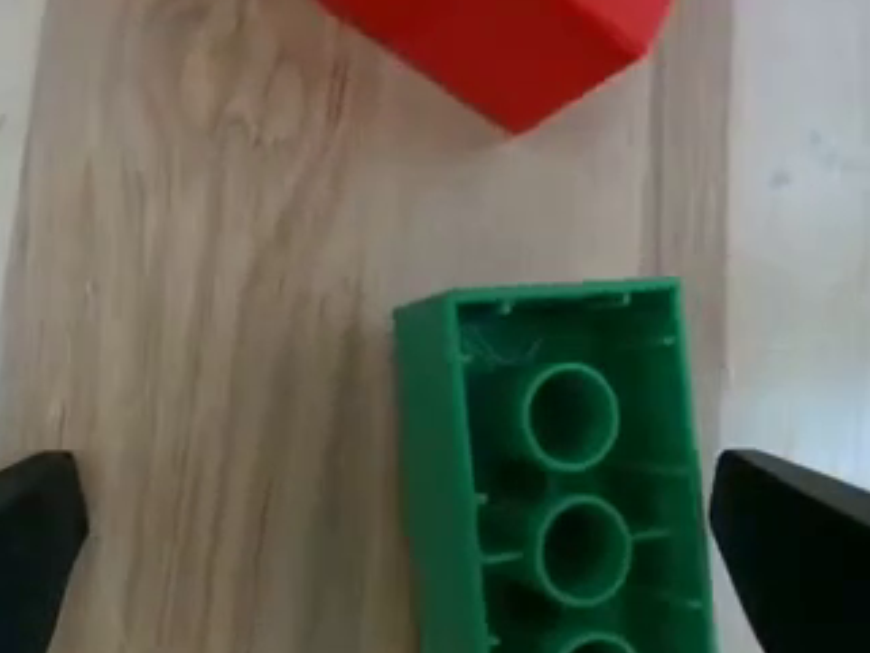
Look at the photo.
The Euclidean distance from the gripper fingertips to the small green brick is 0.02 m.
